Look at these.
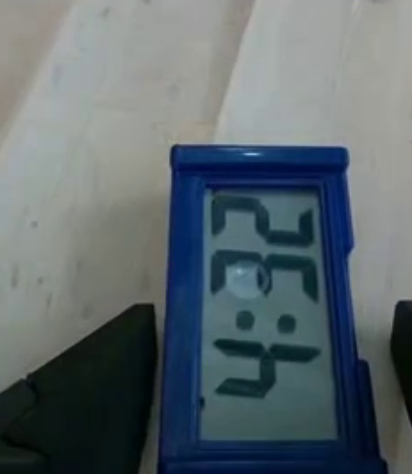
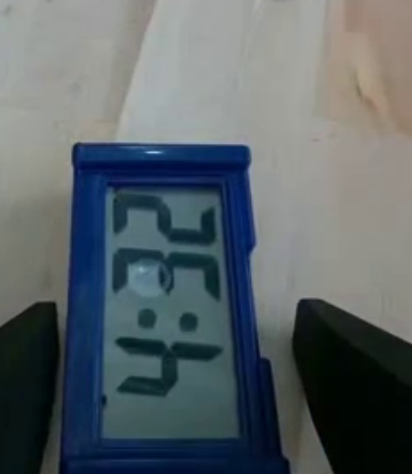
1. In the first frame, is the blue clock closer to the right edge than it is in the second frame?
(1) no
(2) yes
(2)
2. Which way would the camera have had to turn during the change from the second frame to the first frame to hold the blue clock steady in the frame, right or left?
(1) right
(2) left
(1)
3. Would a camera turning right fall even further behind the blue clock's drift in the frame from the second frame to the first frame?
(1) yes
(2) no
(2)
